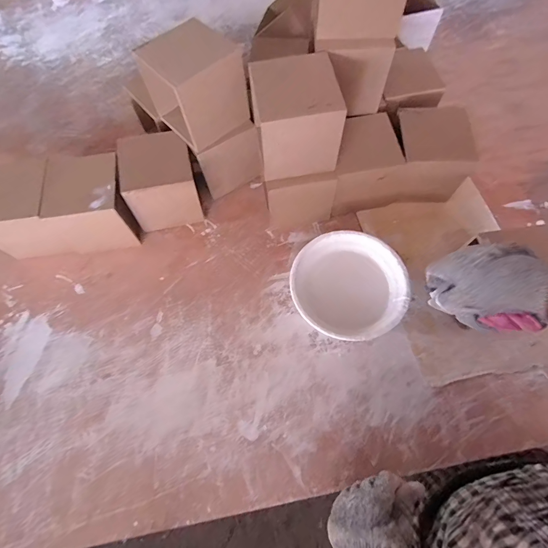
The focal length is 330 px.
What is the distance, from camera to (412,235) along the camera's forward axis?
0.599 metres

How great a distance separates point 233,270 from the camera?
22.46 inches

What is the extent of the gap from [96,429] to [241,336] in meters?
0.241

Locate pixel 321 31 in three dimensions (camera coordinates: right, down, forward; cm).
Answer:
(6.6, -33.8, 45.9)

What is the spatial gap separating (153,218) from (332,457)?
466 mm

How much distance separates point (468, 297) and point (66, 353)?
559 mm

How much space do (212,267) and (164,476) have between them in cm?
31.5

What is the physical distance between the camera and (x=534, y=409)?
457 mm

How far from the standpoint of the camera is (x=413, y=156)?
0.514 m

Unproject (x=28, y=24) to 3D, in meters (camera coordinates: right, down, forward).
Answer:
(-0.615, -0.625, 0.828)

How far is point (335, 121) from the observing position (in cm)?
42.2

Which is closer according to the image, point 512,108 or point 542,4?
point 512,108

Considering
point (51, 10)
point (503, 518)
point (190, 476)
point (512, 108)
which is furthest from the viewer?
point (51, 10)

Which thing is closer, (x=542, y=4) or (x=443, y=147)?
(x=443, y=147)

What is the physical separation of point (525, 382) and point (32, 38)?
124.1 cm

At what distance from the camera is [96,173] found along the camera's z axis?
530mm

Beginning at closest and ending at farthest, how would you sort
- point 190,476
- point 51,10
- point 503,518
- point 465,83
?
point 503,518 < point 190,476 < point 465,83 < point 51,10

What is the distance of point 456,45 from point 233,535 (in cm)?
151.9

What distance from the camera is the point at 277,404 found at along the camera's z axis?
18.80 inches

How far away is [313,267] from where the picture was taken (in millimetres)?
522

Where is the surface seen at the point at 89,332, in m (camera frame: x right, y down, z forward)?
(-0.293, 0.093, 0.523)

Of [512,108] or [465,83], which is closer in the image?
[512,108]

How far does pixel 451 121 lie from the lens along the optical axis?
0.534 m
